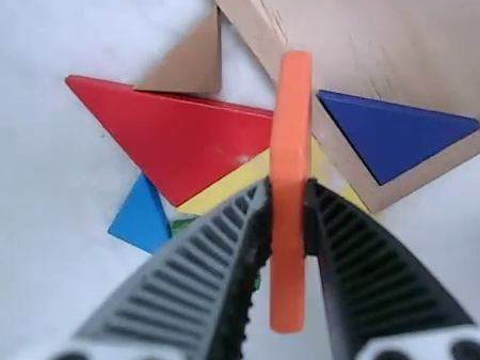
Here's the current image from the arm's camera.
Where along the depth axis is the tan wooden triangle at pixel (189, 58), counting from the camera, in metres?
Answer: About 0.192 m.
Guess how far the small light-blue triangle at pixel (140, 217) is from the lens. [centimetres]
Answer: About 21.4 cm.
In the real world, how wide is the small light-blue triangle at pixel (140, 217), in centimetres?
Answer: About 2.4 cm.
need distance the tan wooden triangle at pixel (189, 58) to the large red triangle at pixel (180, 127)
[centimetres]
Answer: About 2.9 cm.
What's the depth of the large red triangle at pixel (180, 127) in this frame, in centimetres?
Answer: About 19.9 cm.
